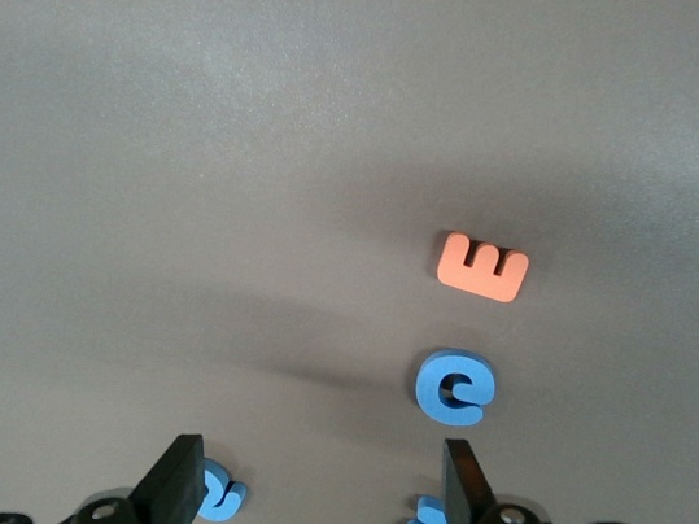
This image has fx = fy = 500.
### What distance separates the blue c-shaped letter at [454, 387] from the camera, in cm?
20.5 cm.

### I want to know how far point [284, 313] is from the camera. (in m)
0.214 m.

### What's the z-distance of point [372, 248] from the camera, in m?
0.203 m.

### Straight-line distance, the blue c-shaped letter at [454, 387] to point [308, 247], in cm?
8.3 cm.

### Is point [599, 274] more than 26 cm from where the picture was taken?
No.

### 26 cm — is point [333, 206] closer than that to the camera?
Yes.

